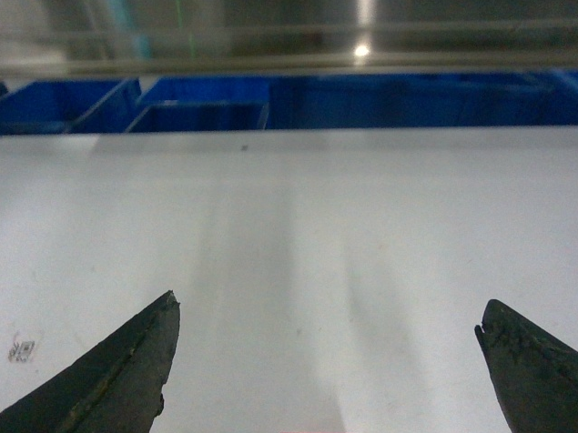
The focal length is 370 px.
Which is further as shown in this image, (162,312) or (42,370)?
(42,370)

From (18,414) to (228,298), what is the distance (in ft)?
0.615

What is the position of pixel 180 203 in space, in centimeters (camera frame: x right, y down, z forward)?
(-9.1, -1.1, 31.1)

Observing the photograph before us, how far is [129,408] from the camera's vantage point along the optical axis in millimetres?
72

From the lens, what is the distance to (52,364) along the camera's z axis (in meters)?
0.224

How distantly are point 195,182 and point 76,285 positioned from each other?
12.4 cm

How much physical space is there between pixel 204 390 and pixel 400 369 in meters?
0.114

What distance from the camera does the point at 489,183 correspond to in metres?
0.315

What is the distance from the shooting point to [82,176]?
1.119 feet

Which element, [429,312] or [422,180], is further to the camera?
[422,180]

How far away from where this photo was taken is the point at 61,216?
0.307 metres

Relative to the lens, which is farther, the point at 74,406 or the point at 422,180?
the point at 422,180

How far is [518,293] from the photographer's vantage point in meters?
0.243

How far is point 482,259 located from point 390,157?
0.414ft

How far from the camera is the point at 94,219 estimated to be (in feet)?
0.994

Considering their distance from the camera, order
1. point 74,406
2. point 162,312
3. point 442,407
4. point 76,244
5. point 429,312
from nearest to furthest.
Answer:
point 74,406 → point 162,312 → point 442,407 → point 429,312 → point 76,244

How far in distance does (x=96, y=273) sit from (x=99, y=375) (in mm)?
224

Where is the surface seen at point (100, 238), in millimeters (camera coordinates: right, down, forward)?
(-148, 18, 289)

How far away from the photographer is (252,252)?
27.3 centimetres

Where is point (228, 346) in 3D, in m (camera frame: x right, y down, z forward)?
(-0.037, 0.080, 0.225)

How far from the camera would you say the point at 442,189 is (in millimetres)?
311

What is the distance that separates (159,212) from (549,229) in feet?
1.019

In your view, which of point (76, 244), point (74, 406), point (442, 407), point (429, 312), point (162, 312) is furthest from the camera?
point (76, 244)
